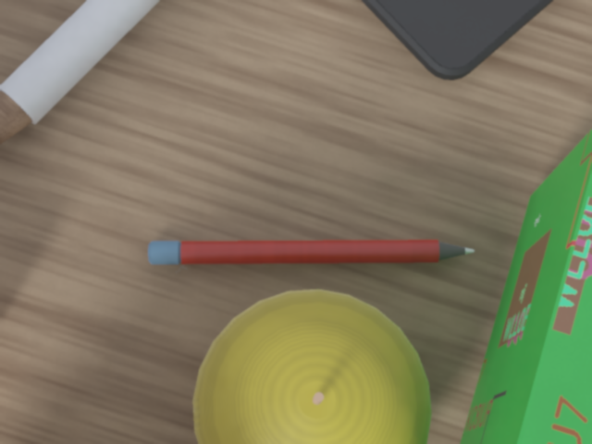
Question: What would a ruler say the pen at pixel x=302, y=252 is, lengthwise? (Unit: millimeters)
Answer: Around 107 mm, longest side.

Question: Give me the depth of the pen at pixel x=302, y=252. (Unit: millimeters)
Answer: The pen at pixel x=302, y=252 sits about 395 mm away.

